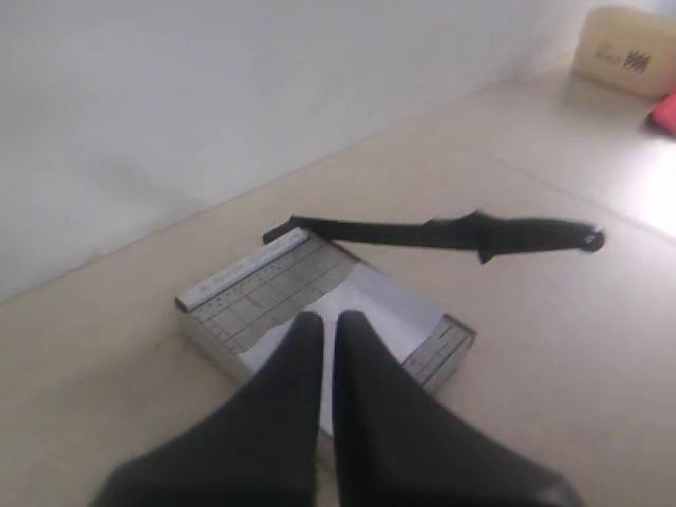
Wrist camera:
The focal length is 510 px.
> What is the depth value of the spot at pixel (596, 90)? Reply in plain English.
109.7cm or so.
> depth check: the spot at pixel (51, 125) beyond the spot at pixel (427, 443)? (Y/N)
Y.
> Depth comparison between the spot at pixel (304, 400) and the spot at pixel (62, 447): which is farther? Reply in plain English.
That's the spot at pixel (62, 447).
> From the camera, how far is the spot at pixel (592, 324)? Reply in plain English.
54.9cm or so.
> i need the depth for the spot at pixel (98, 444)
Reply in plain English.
About 41.3cm from the camera.
